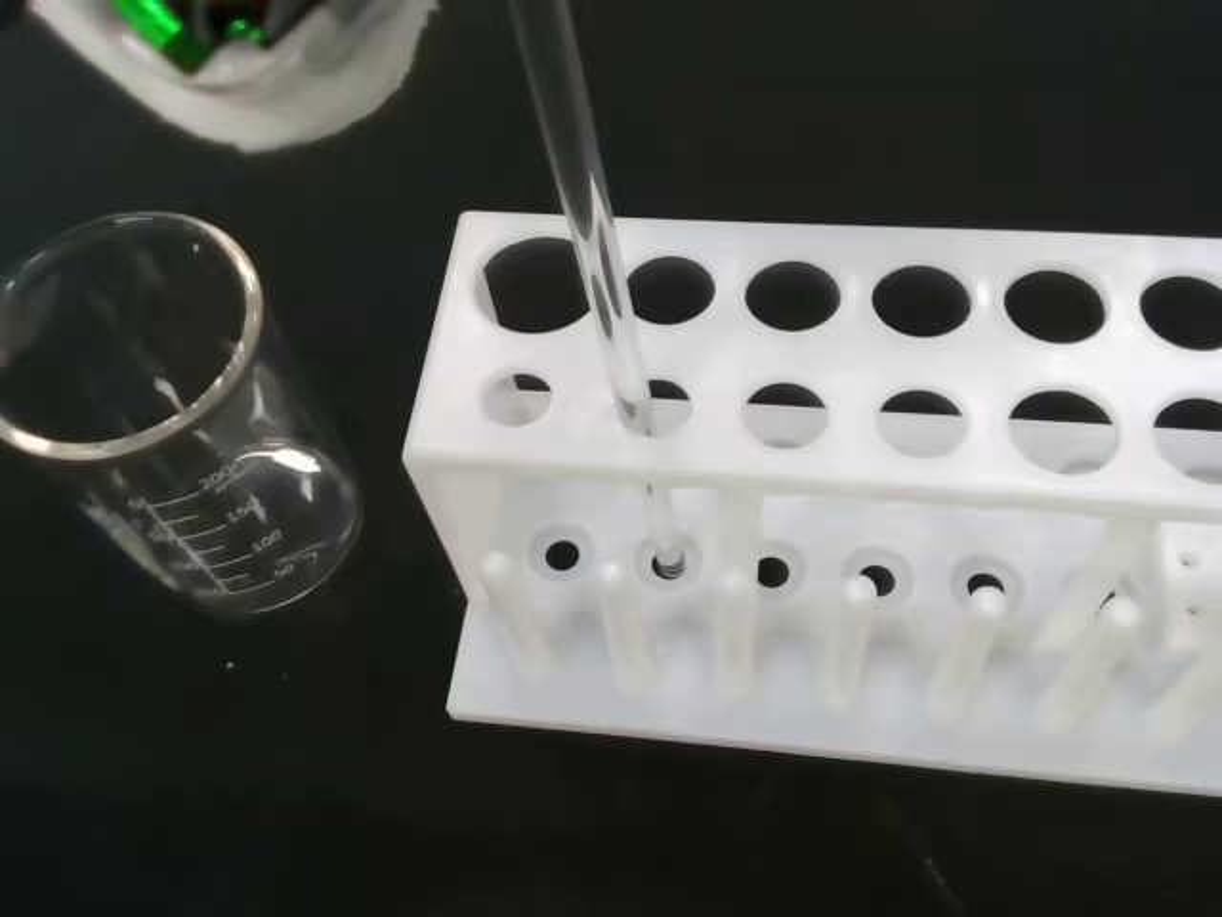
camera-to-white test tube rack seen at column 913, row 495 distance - 0.24 meters
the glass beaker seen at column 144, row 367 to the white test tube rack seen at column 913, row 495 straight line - 0.20 meters
